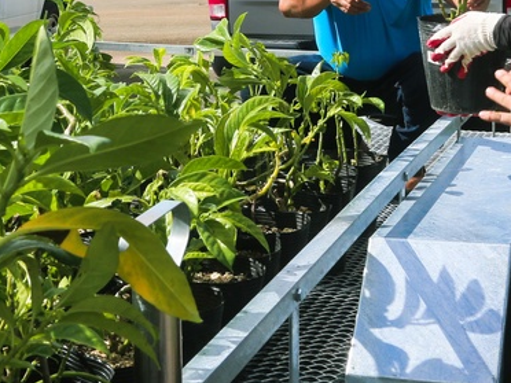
- Check the photo: how much farther is the spot at pixel [392, 279] than the spot at pixel [149, 133]? (in cm)
- 72 centimetres
- The black plastic pot at pixel [451, 80] is less than 600 centimetres from camera, true? (Y/N)
- Y
- Determine whether the spot at pixel [429, 356] is positioned farther from the camera than the spot at pixel [304, 140]. (Y/N)
- N
- How far are the black plastic pot at pixel [451, 80] and the spot at pixel [149, 133] from each other? (in cm)
- 151 centimetres
- Estimate the true distance between the spot at pixel [392, 279] and the spot at pixel [429, 356]. (in cm)
- 14 centimetres
